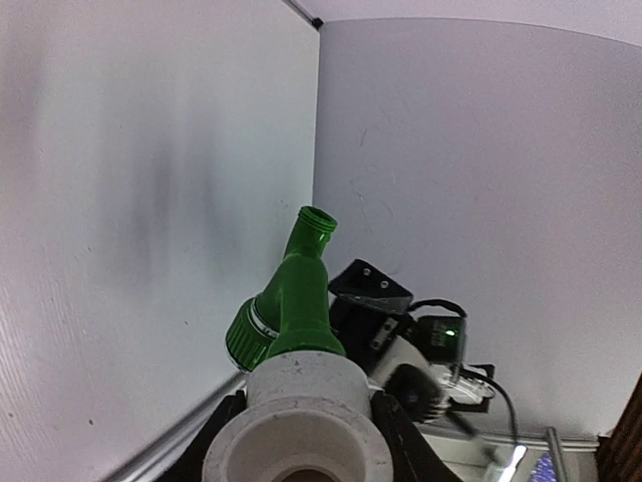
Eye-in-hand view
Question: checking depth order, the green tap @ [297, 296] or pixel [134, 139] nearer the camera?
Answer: the green tap @ [297, 296]

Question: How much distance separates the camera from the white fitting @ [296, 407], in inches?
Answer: approximately 2.6 inches

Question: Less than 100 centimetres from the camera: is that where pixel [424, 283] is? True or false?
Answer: true

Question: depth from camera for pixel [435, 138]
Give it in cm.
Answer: approximately 71.6 centimetres

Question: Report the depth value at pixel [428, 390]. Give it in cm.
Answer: approximately 25.2 centimetres

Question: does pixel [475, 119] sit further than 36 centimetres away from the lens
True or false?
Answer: true

